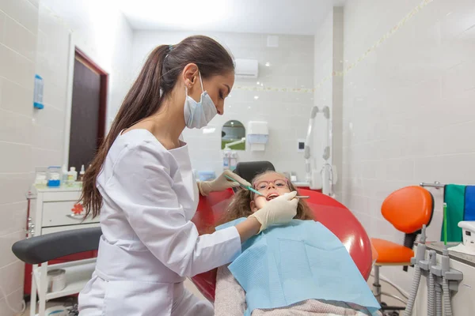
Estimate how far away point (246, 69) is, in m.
4.121
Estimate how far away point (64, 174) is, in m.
2.537
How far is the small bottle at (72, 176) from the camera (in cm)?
255.7
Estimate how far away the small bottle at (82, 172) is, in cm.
286.0
